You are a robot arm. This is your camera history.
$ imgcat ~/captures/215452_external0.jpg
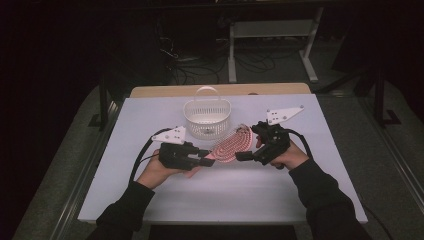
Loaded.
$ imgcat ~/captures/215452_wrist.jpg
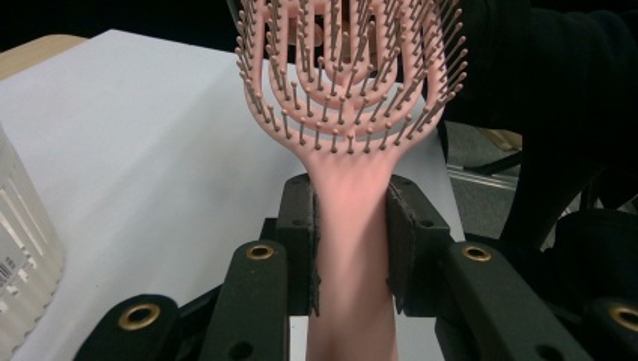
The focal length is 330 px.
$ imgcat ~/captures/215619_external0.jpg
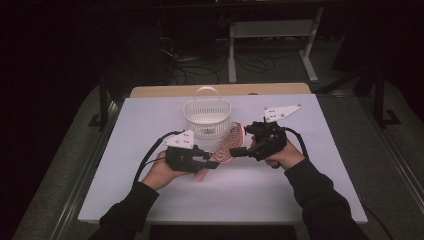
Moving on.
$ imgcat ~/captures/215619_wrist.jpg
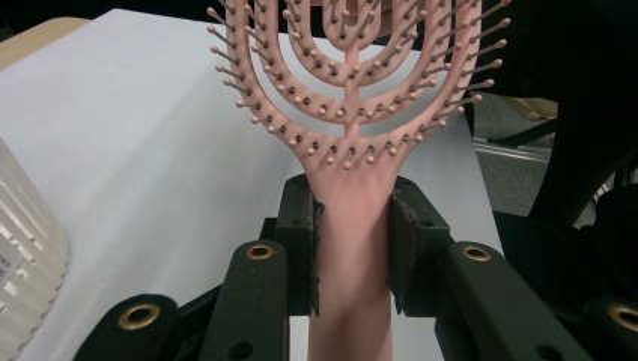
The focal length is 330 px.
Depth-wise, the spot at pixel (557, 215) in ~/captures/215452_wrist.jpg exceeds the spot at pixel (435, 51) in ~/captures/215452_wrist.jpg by 373 mm.
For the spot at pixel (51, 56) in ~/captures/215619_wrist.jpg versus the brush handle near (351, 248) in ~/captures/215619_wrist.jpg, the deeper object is the spot at pixel (51, 56) in ~/captures/215619_wrist.jpg.
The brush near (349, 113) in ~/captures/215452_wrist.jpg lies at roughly 92 mm from the camera.
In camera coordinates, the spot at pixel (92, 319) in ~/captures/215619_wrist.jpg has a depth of 184 mm.
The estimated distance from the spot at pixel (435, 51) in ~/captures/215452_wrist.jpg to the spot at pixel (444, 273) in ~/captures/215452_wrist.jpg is 62 mm.
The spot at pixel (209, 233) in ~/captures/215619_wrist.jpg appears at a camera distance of 230 mm.
